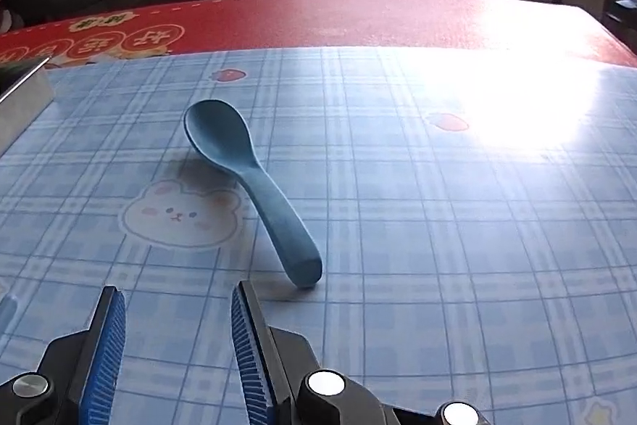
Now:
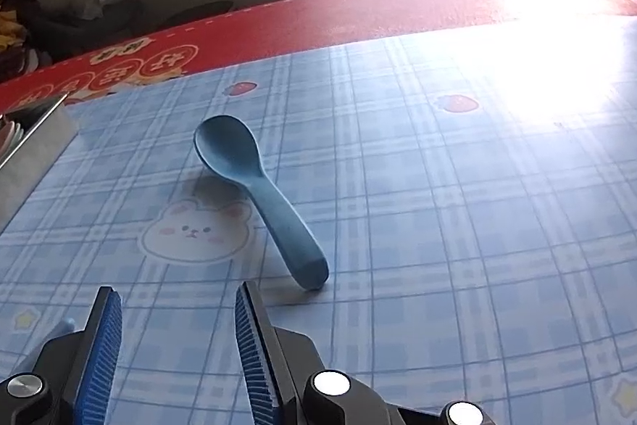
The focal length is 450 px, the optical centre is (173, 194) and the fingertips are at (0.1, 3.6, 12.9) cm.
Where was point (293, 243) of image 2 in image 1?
[290, 239]
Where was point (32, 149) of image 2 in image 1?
[8, 112]
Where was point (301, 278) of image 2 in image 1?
[295, 275]
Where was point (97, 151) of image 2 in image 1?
[74, 120]
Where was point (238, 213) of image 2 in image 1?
[226, 201]
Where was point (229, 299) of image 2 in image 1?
[218, 290]
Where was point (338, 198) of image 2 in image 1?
[329, 198]
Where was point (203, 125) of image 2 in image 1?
[193, 108]
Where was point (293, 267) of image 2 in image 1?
[287, 263]
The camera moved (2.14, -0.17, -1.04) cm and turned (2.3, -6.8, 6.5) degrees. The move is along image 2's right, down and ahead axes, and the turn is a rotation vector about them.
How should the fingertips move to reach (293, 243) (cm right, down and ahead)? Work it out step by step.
Same point in image 1: (290, 239)
Lens distortion: small
Without the rotation = (290, 239) rotated by (-2.3, 6.8, -6.5) degrees = (355, 242)
Shift in x = 355 − 293 = 62 px
Pixels from centre = 355 − 173 = 182 px
Depth = (focal length × move right − pixels from centre × move ahead) ÷ shift = (450 × 2.14 − 182 × (-1.04)) ÷ 62 = (963 − (-189.28)) ÷ 62 = 1152.28 ÷ 62 = 18.6 cm
Right of the camera ≈ 5.1 cm
Down from the camera ≈ 2.0 cm
From the fingertips = (right, down, depth) − fingertips = (5.1, 2.0, 18.6) − (0.1, 3.6, 12.9) = (5.0, -1.6, 5.7) cm
Between the fingers? no
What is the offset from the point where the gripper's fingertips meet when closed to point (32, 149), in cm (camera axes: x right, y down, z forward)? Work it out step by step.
Same point in image 1: (8, 112)
Lens distortion: too large to triangulate
Depth by eye ≈ 35.9 cm
Right of the camera ≈ -11.7 cm
Down from the camera ≈ -3.7 cm
From the fingertips = (right, down, depth) − fingertips = (-11.7, -3.7, 35.9) − (0.1, 3.6, 12.9) = (-11.8, -7.3, 23.0) cm
Between the fingers? no
